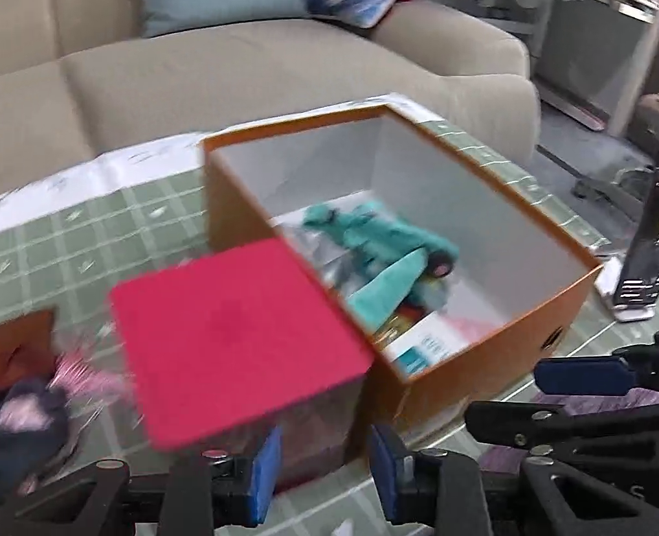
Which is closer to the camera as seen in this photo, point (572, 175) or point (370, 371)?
point (370, 371)

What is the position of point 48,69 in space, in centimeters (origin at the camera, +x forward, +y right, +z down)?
(87.6, -61.5, -45.7)

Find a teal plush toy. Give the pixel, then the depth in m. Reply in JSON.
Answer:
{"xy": [382, 248], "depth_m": 0.408}

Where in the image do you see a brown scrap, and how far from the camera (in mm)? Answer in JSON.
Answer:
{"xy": [0, 349], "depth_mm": 343}

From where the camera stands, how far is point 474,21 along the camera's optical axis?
1077 millimetres

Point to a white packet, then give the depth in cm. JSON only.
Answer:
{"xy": [421, 349], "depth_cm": 35.7}

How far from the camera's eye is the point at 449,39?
1016 mm

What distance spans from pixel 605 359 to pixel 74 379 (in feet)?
1.163

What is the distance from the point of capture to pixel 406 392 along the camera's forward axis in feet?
0.789

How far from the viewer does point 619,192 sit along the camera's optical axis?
1.316 meters

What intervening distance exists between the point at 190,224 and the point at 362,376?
1.047 ft

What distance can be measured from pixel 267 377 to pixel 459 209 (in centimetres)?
29.1

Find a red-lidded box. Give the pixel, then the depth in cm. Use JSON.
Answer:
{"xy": [234, 332], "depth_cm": 24.6}

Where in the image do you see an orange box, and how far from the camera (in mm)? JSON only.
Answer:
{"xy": [486, 368], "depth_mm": 294}

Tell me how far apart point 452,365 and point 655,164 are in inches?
78.86

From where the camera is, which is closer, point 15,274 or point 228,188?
point 228,188

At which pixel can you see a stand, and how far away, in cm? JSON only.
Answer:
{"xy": [648, 248], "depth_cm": 41.0}

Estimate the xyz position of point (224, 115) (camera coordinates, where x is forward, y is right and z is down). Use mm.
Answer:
(713, -161, -238)

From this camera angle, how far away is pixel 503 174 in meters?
0.632

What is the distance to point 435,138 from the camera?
1.471ft

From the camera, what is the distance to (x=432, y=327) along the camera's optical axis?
0.372 m

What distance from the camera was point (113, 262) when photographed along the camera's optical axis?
1.453ft
